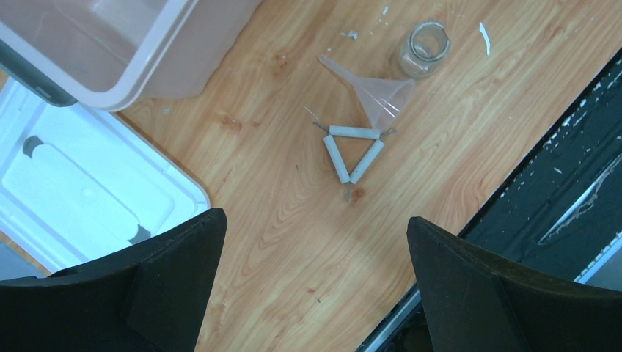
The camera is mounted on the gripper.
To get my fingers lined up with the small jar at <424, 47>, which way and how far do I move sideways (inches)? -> 3.6 inches to the right
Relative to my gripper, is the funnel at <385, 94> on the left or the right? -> Right
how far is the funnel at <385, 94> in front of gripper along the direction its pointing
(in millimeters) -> 194 millimeters
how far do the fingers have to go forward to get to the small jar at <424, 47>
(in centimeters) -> 18.3 centimeters
